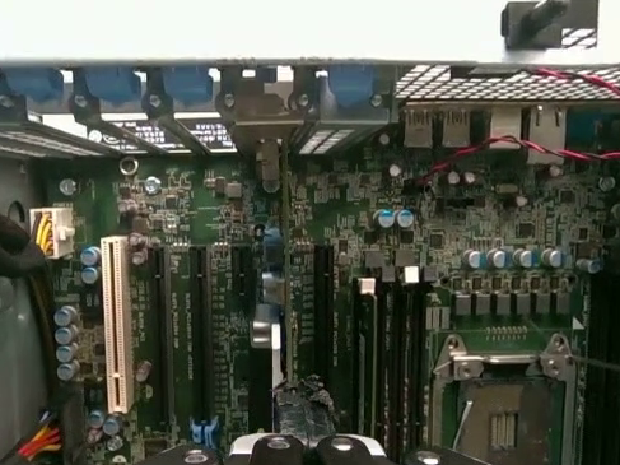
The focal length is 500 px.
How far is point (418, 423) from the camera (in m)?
0.26
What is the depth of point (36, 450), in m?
0.22
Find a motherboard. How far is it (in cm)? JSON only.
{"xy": [228, 282], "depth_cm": 25.3}
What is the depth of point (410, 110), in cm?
22.5
